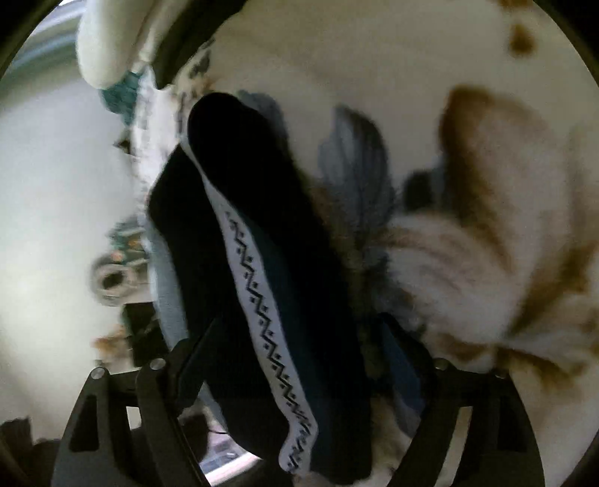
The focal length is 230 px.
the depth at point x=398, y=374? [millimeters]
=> 78 millimeters
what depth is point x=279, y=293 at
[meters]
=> 0.096 meters
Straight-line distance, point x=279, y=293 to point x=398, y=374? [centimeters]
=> 6.1 centimeters
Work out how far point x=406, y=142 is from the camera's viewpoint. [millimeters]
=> 70 millimeters
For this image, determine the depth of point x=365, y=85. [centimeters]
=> 7.2 centimeters
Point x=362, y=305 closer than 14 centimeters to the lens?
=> yes
